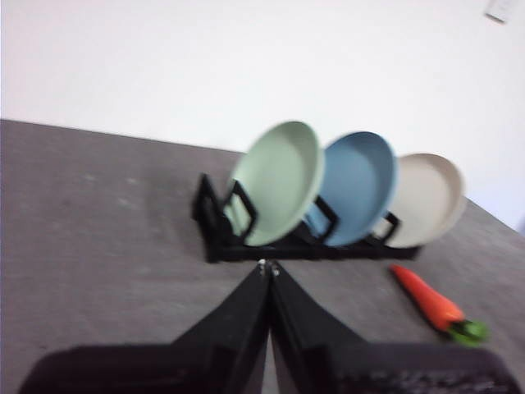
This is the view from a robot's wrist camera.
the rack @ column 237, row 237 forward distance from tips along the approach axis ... 37.6cm
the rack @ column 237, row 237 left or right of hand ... Left
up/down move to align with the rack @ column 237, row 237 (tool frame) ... 17.4cm down
